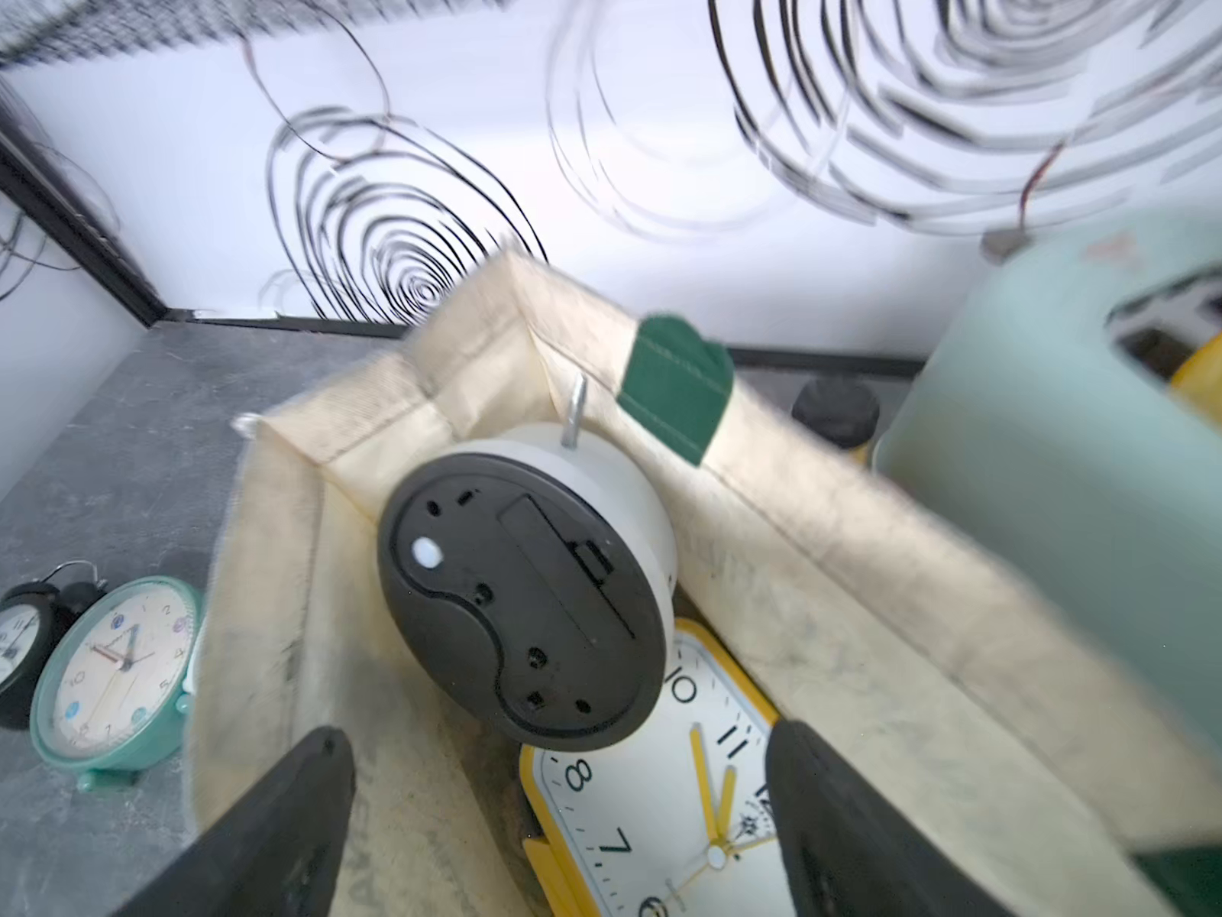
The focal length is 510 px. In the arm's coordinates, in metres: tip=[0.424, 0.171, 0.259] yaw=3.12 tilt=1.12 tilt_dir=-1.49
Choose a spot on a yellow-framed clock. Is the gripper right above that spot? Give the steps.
Yellow-framed clock: at (672, 803)
Spot straight below the gripper: (632, 812)
Error right in the picture ≈ 0.016 m
Error up in the picture ≈ 0.002 m
Picture right, in the arm's axes = (cos(yaw), sin(yaw)) = (cos(3.12), sin(3.12)) = (-1.000, 0.022)
Picture up, in the arm's axes = (-sin(yaw), cos(yaw)) = (-0.022, -1.000)
Move = error right × picture right + error up × picture up = 0.016 × (-1.000, 0.022) + 0.002 × (-0.022, -1.000) = (-0.016, -0.002) m
Target = tip + move = (0.424, 0.171) + (-0.016, -0.002) = (0.408, 0.169) m
Distance to move = √((-0.016)² + (-0.002)²) = 0.016 m
Lined up (within 0.02 m)? 0.016 < 0.02, so yes
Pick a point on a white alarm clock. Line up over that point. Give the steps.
White alarm clock: at (523, 587)
Spot straight below the gripper: (632, 812)
Error right in the picture ≈ -0.026 m
Error up in the picture ≈ 0.056 m
Picture right, in the arm's axes = (cos(yaw), sin(yaw)) = (cos(3.12), sin(3.12)) = (-1.000, 0.022)
Picture up, in the arm's axes = (-sin(yaw), cos(yaw)) = (-0.022, -1.000)
Move = error right × picture right + error up × picture up = -0.026 × (-1.000, 0.022) + 0.056 × (-0.022, -1.000) = (0.025, -0.057) m
Target = tip + move = (0.424, 0.171) + (0.025, -0.057) = (0.449, 0.114) m
Distance to move = √(0.025² + (-0.057)²) = 0.062 m
Lined up to begin with (within 0.02 m)? 0.062 ≥ 0.02, so no
